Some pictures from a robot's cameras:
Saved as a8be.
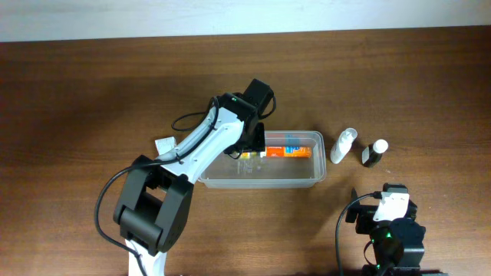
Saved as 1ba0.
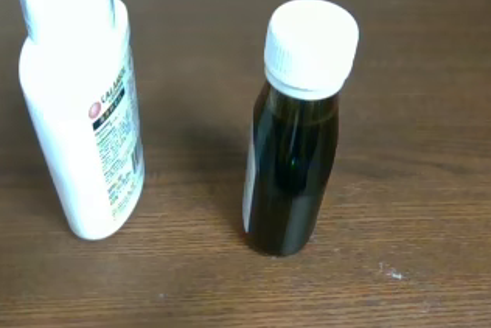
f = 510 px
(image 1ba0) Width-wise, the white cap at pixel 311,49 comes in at 0.029 m.
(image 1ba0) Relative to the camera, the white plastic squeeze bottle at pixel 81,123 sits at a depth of 0.179 m.
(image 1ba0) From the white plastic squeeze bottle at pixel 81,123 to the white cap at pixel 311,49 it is 0.084 m.
